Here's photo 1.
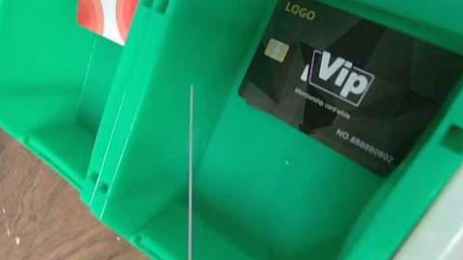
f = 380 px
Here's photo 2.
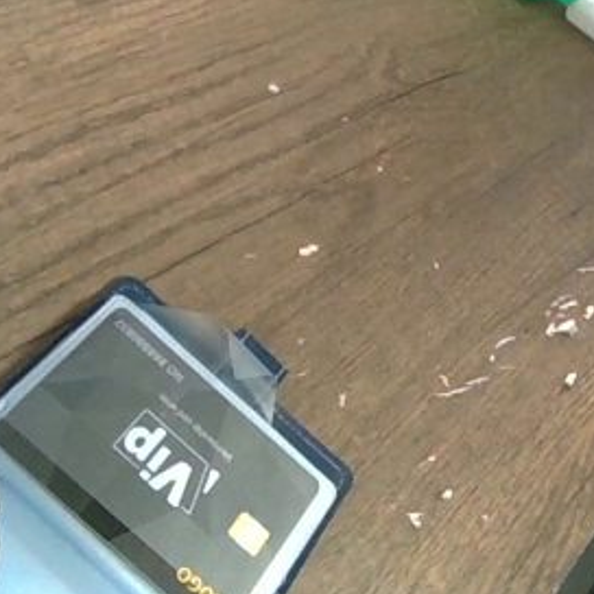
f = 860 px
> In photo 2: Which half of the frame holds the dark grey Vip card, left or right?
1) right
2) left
2
